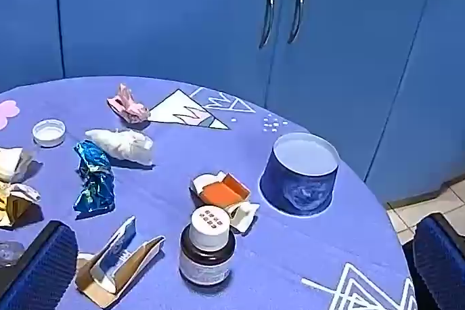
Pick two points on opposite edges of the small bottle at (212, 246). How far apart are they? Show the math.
Physical size ≈ 4.3 cm
Opposite edges: (180, 244), (234, 248)
Size in pixels = sqrt((234 - 180)^2 + (248 - 244)^2) = 54 px
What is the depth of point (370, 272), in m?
0.359
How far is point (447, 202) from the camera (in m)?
1.321
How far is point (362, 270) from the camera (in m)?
0.361
